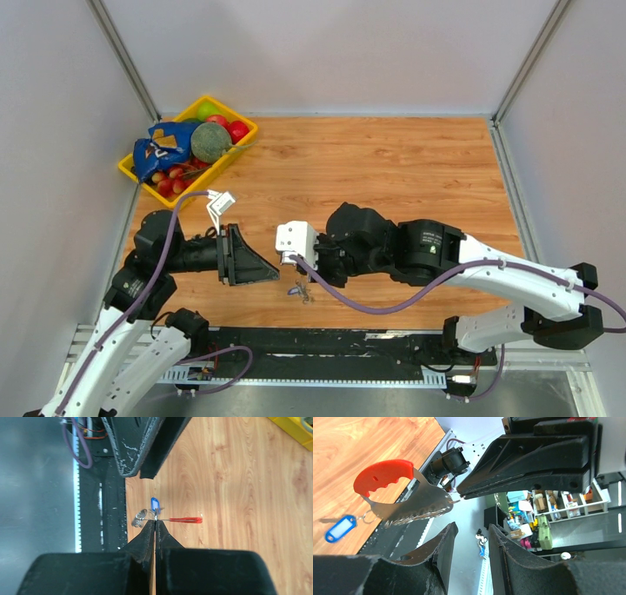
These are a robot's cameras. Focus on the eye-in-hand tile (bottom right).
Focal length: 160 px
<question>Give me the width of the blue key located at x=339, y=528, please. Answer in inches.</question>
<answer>1.1 in.</answer>
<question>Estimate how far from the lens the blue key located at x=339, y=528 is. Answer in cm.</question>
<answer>30.3 cm.</answer>
